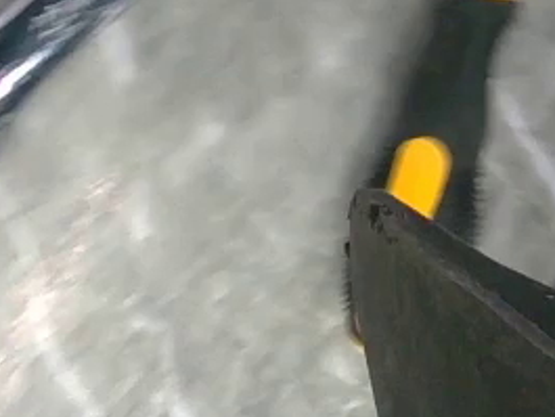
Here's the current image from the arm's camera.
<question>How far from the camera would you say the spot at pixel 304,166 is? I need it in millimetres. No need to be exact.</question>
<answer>247 mm</answer>
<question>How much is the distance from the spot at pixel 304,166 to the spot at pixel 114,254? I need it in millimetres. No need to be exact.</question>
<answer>56 mm</answer>
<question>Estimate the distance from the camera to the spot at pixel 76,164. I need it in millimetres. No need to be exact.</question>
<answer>230 mm</answer>
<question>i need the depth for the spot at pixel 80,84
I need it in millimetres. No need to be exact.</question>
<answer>222 mm</answer>
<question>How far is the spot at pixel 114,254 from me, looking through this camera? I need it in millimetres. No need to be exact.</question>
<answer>243 mm</answer>
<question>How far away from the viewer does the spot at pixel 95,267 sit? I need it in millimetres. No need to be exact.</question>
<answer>243 mm</answer>
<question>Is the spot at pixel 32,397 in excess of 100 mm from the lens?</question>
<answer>Yes</answer>
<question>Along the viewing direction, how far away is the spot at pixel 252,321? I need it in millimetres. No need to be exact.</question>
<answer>262 mm</answer>
